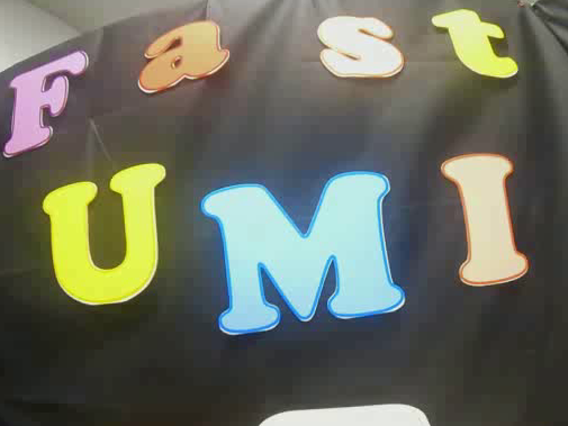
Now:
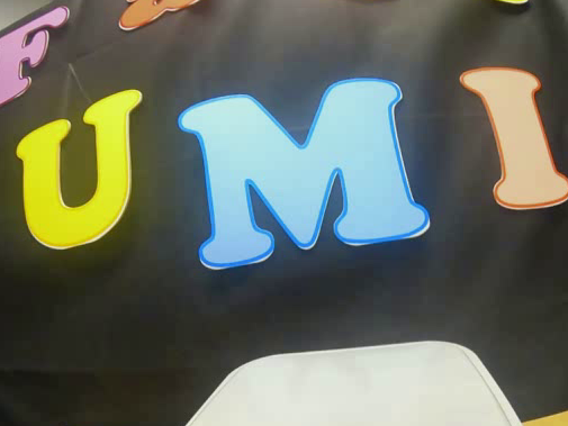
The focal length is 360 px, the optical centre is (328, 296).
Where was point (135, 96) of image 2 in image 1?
[159, 171]
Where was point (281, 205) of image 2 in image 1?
[287, 285]
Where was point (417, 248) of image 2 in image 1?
[394, 317]
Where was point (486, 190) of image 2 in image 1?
[453, 270]
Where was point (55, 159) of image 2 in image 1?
[83, 220]
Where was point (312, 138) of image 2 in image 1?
[313, 228]
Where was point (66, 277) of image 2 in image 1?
[91, 324]
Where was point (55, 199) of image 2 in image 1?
[85, 259]
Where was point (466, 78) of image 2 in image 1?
[447, 166]
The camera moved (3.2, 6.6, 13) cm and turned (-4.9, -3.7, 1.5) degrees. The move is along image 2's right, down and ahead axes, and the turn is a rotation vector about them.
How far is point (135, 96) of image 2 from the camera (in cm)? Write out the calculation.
In image 1: (159, 171)
Lens distortion: too large to triangulate
Depth ≈ 46.0 cm
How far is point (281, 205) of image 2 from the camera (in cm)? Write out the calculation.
In image 1: (287, 285)
Lens distortion: too large to triangulate
Depth ≈ 48.2 cm
